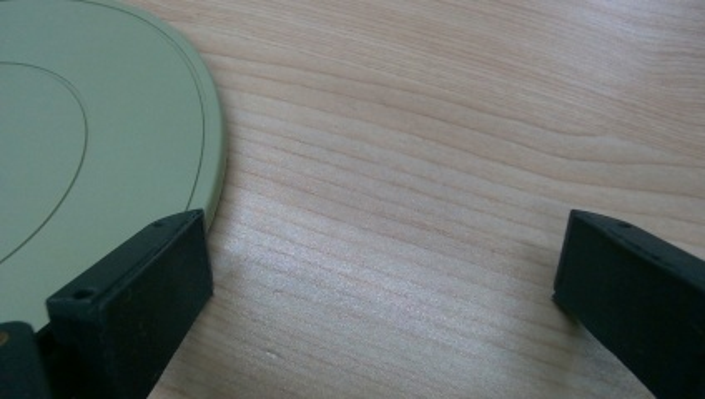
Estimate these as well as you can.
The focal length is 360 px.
Operator: Give me the range from the camera to the green plate seen at [92, 150]. (in millimeters) Number only.
Robot: 106
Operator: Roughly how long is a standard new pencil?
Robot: A standard new pencil is about 19 centimetres long.
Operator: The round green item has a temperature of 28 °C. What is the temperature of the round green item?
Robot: 28 °C
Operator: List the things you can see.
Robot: A round pale green flat object, a wood-grain surface and my dark gripper fingers.
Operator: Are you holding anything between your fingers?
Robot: No, nothing.
Operator: Find the depth of pixel [434, 73]. (in millimeters) Number only.
Robot: 131
Operator: what is distance between the green plate seen at [92, 150] and pixel [75, 162]
(in millimeters) Number only.
Robot: 5
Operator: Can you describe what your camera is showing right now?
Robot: I see my two dark gripper fingers open above a light wood-grain surface, with part of a round, pale green, flat object on the left.
